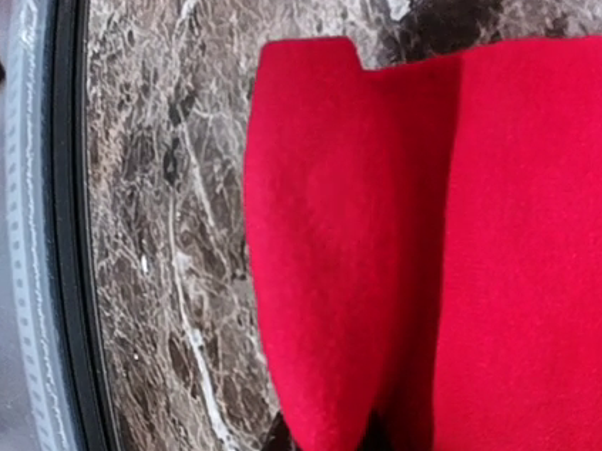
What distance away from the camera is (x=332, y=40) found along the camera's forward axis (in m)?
0.068

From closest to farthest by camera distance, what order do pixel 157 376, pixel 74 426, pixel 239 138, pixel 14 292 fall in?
1. pixel 239 138
2. pixel 157 376
3. pixel 74 426
4. pixel 14 292

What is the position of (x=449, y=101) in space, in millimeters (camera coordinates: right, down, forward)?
(22, -19, 70)

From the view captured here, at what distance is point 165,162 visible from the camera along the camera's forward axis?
0.135 m

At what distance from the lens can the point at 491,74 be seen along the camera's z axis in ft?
0.212

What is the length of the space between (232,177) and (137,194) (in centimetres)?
4.8

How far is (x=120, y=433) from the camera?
17.2cm

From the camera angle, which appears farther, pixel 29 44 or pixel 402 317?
pixel 29 44

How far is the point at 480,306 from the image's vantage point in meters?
0.066

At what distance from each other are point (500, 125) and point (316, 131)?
0.026 m

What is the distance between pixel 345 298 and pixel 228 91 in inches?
2.72

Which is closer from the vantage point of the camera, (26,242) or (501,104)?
(501,104)

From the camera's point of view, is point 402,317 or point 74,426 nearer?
point 402,317

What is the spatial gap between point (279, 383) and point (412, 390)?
2.2cm

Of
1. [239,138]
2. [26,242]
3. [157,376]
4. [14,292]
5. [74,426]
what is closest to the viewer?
[239,138]

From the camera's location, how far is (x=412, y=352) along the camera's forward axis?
0.074 metres

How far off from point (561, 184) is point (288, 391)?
47mm

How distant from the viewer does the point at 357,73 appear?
6.7 cm

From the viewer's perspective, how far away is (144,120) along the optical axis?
0.469ft

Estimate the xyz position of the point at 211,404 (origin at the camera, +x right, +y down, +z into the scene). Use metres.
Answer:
(-0.025, 0.049, 0.125)

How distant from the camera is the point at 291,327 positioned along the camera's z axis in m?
0.066

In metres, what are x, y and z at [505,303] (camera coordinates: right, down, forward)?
(0.028, 0.011, 0.063)
